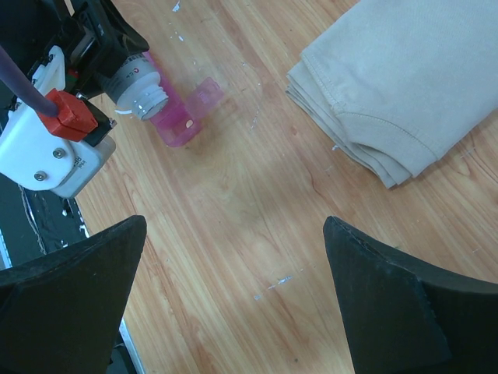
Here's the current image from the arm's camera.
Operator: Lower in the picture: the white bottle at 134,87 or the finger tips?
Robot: In the picture, the finger tips appear lower than the white bottle at 134,87.
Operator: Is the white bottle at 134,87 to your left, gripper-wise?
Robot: yep
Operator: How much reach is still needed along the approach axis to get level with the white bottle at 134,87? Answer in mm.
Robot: That'd be 156 mm.
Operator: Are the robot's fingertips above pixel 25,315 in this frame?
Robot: Yep.
